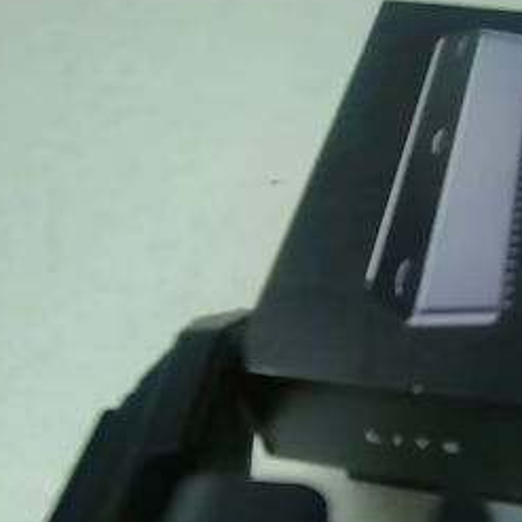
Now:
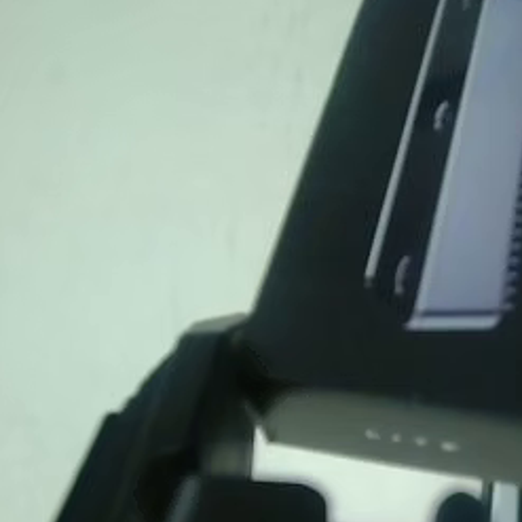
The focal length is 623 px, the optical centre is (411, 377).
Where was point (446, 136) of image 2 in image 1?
moved
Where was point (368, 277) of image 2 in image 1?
moved
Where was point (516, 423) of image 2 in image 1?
moved
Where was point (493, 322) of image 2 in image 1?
moved
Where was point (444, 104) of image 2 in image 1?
moved
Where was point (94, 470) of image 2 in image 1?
on the gripper
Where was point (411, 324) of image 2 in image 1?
moved
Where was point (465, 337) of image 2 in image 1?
moved
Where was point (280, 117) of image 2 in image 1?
out of view
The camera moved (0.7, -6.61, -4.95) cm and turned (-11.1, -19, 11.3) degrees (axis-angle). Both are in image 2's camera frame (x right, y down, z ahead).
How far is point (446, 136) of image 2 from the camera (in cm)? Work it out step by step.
In image 1: it moved, so can't triangulate
Estimated depth ≈ 11.3 cm
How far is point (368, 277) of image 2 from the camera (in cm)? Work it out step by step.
In image 1: it moved, so can't triangulate
Estimated depth ≈ 10.0 cm
